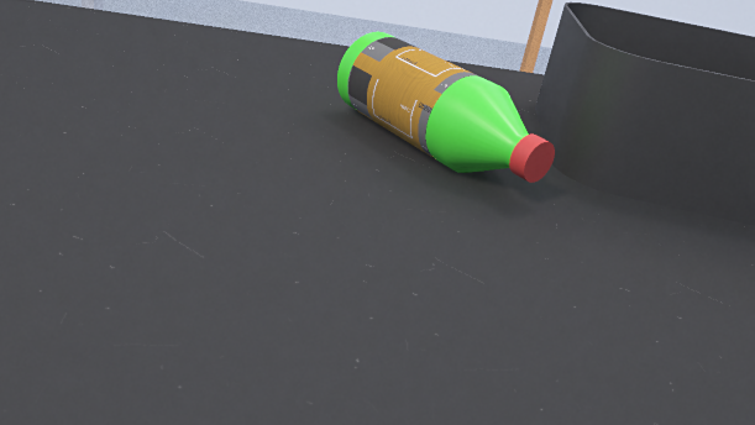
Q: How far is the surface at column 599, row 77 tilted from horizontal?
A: 89 degrees.
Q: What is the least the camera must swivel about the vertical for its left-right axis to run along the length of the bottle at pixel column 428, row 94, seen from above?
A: 52 degrees.
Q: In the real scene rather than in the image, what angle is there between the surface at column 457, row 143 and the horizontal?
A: 82 degrees.
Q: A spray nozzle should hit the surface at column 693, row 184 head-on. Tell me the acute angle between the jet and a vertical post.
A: 90 degrees.
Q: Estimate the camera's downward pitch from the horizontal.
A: 27 degrees.
